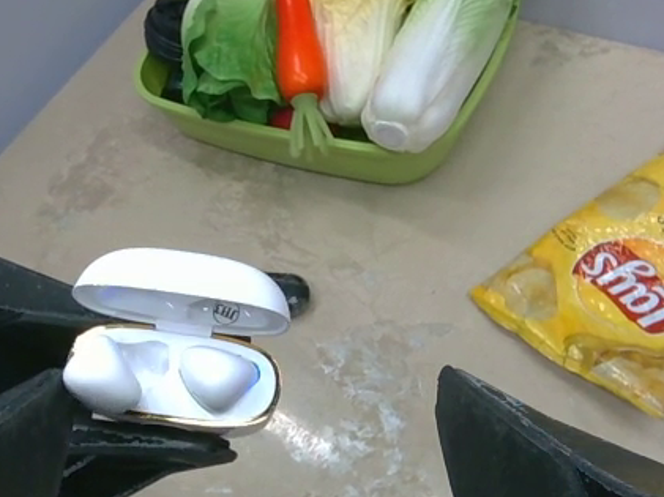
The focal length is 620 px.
**Question:** Is the charging case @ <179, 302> rightward of where the gripper currently is? Return a boolean.
**Answer:** False

**Question:** would 3 centimetres of forward travel leave the gripper short of the charging case
Return a boolean.
**Answer:** False

**Question:** Give the depth of the white earbud @ <218, 377> relative to the camera. Roughly is fine.
**Answer:** The z-distance from the camera to the white earbud @ <218, 377> is 15 centimetres.

